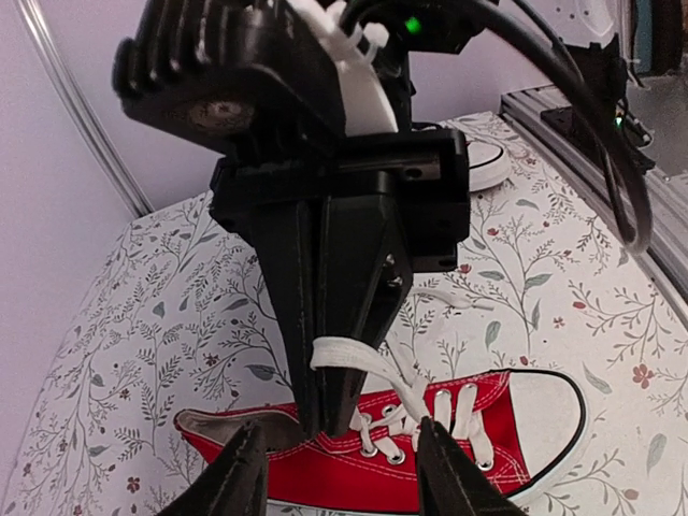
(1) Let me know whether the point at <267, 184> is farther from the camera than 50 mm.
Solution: Yes
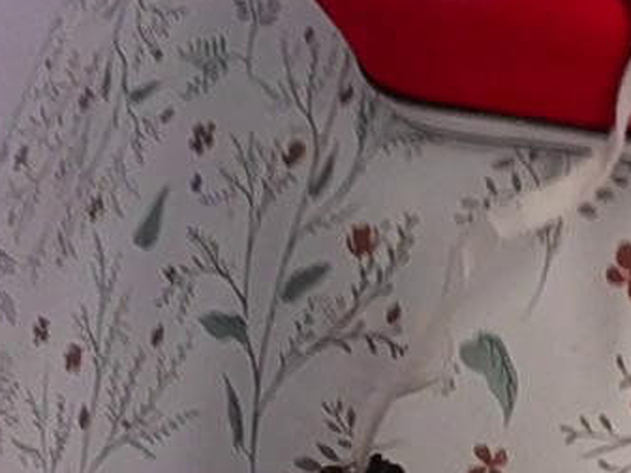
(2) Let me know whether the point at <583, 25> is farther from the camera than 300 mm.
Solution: No
